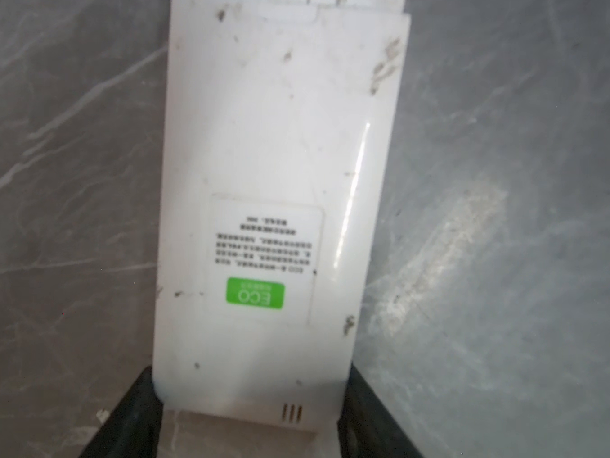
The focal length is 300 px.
What's the distance to the surface at 227,64 from the camera position in centimetres? Round it. Answer: Roughly 7 centimetres.
The surface at 263,328 vs the surface at 523,389, which is nearer the lens? Answer: the surface at 263,328
Work out how far the surface at 144,109 is from the camera's viewpoint. In centimetres, please. Round it. Answer: Close to 9 centimetres.
Estimate the camera's range to the surface at 576,214. In centimetres, please. Round it. Answer: Estimated at 9 centimetres.
What's the distance to the surface at 562,64 from the camera position in centimetres? Round it. Answer: Somewhere near 9 centimetres.
Estimate the distance from the camera to the surface at 553,277. In centimetres, please. Round it. Answer: The surface at 553,277 sits about 10 centimetres away.
